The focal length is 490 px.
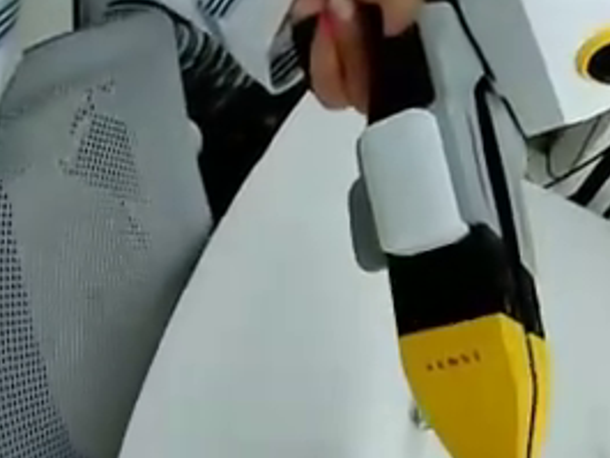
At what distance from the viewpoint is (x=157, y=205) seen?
1.044ft

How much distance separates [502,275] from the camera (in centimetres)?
10.1

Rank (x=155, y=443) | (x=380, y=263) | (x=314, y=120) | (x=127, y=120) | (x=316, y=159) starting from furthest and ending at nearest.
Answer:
(x=314, y=120)
(x=316, y=159)
(x=127, y=120)
(x=155, y=443)
(x=380, y=263)

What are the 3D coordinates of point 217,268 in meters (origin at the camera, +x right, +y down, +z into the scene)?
(-0.062, 0.025, 0.337)

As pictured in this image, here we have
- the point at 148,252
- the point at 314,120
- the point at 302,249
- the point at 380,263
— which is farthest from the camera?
the point at 314,120

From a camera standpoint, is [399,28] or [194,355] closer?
[399,28]

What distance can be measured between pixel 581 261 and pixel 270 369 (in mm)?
361

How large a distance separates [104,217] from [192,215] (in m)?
0.083

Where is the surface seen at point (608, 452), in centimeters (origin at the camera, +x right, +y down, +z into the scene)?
(21.8, 16.7, 28.3)

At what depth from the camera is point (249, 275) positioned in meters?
0.339

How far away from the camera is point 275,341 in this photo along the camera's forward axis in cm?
30.4

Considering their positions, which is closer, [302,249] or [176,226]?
[176,226]

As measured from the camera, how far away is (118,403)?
28.2cm

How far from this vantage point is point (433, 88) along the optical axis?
0.111 m

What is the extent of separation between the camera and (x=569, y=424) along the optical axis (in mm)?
297

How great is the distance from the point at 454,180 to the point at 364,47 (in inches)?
2.79

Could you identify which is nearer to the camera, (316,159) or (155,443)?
(155,443)

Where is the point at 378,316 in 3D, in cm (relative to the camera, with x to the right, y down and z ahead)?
(5.1, 6.1, 33.8)

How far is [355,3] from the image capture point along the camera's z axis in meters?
0.150

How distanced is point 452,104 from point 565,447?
0.289m

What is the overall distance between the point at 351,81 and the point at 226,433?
0.629 feet

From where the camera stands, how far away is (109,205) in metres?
0.280

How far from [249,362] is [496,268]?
216 millimetres
